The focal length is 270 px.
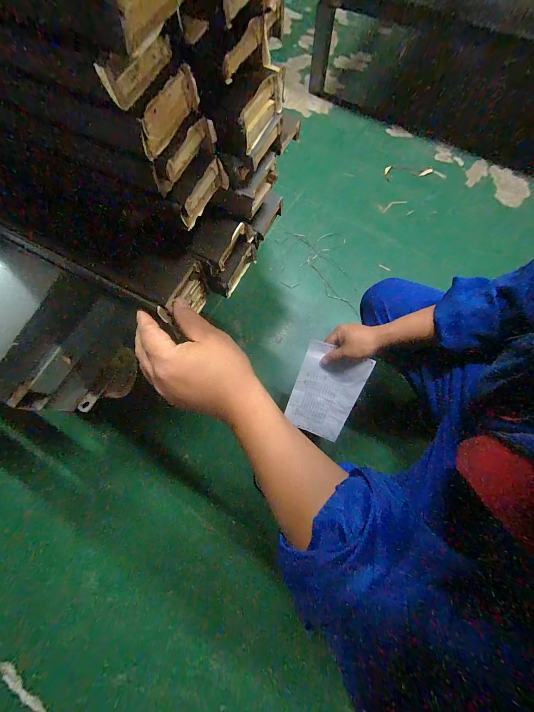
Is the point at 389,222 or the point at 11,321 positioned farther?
the point at 389,222

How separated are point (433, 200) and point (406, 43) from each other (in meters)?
0.711

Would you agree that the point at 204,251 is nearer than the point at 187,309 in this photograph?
No

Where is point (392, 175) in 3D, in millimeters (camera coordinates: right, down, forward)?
(473, -678, 1029)

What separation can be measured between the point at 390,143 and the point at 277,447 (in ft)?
4.561

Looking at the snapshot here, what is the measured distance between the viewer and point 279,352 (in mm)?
825

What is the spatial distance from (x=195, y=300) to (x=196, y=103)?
0.560 feet

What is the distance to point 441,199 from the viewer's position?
1041 mm

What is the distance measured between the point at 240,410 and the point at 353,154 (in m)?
1.325

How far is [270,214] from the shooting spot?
1.120 feet

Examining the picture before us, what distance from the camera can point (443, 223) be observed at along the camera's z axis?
106.3 cm

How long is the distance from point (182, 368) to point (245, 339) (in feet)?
1.952

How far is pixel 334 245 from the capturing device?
3.180 feet

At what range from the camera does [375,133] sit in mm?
1147

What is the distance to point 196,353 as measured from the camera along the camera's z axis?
0.246 m

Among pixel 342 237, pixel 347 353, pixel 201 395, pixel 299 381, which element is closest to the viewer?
pixel 201 395

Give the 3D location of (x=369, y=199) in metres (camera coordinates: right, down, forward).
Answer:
(0.378, -0.577, 1.008)

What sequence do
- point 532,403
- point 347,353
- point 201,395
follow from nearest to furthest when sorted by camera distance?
point 201,395, point 532,403, point 347,353

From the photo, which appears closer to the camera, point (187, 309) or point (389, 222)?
point (187, 309)

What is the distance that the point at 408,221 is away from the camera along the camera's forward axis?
41.23 inches

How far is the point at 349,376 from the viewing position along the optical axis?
0.591m

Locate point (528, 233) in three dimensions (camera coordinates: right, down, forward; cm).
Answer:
(99.1, -46.4, 103.7)

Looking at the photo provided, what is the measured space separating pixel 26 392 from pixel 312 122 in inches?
54.10
